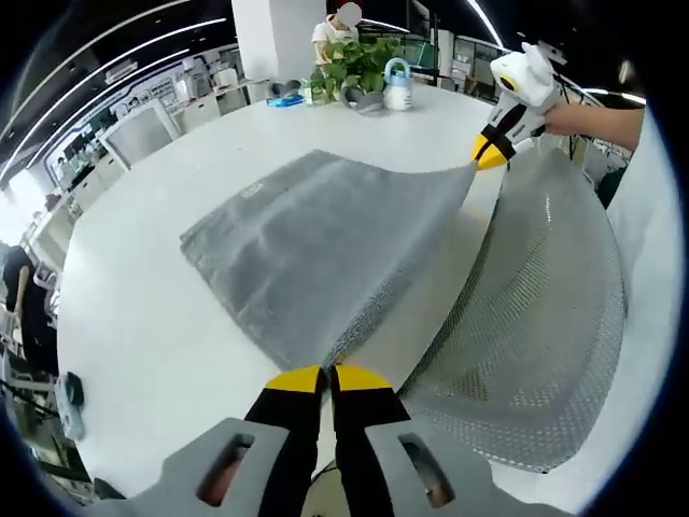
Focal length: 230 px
Say the depth of the point at (483,142). I'd say 0.235 m.
How far is the point at (293,138) from where the picture was taken? About 0.525 m from the camera.
How far into the scene is the point at (200,121), counting from the camera? Somewhere near 1.904 m.
